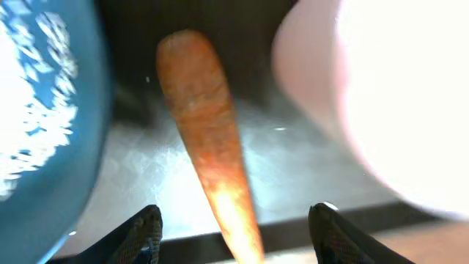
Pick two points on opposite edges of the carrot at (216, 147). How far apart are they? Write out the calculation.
Actual size: about 2.4 cm
Endpoints: (190, 156), (239, 141)
Apparent size = sqrt((239 - 190)^2 + (156 - 141)^2) = 51 px
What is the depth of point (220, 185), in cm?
11.6
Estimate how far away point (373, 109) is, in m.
0.05
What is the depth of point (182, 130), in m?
0.11
